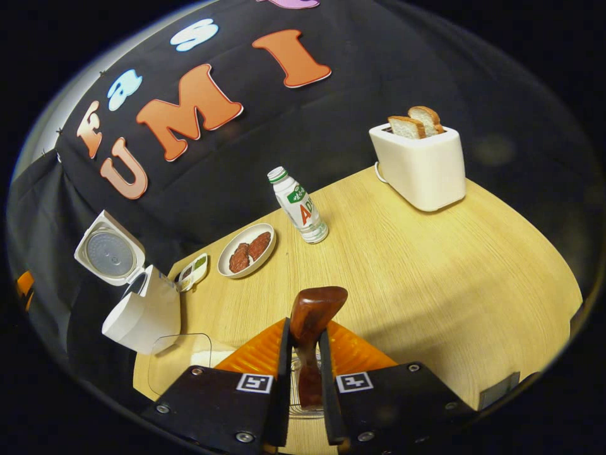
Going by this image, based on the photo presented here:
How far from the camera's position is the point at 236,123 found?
54.9 cm

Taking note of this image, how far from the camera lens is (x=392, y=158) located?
34.8cm

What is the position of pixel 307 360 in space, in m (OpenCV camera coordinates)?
(0.004, 0.107, 0.115)

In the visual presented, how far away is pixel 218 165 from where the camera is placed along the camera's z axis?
641mm

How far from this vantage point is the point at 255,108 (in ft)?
1.712

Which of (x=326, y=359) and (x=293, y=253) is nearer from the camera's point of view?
(x=326, y=359)

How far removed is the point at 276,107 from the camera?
523 mm

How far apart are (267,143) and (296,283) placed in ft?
1.623

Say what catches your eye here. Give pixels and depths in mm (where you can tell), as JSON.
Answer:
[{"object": "open rice cooker", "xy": [144, 313], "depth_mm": 314}, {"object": "small bottle", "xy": [300, 205], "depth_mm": 396}, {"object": "white toaster", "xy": [418, 161], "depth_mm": 265}, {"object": "wooden table", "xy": [433, 272], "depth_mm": 250}, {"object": "clear container", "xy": [181, 363]}, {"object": "little divided dish", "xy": [193, 272], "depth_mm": 641}]

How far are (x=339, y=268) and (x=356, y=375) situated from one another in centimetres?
29.8

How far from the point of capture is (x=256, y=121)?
550 mm

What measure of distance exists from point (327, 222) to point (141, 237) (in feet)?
3.157

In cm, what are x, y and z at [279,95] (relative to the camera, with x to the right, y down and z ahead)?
(-7.2, -46.3, 49.8)

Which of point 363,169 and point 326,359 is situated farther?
point 363,169

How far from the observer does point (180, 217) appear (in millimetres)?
762

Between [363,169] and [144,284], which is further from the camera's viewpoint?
[363,169]

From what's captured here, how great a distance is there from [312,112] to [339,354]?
0.662 m

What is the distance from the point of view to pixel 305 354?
0.382 feet
